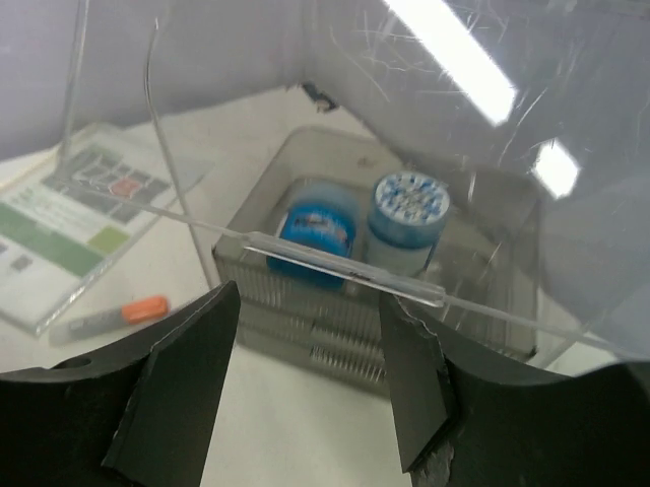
The image puts the box @ <335, 335> at a depth of thirteen inches.
Of the surface at <199, 52> and the surface at <383, 224>, nearest the camera position is the surface at <383, 224>.
In camera coordinates, the orange marker @ <117, 315> has a depth of seventeen inches.
The surface at <164, 128> appears at a camera distance of twenty-six inches.
The surface at <308, 422> lies at roughly fifteen inches from the camera.
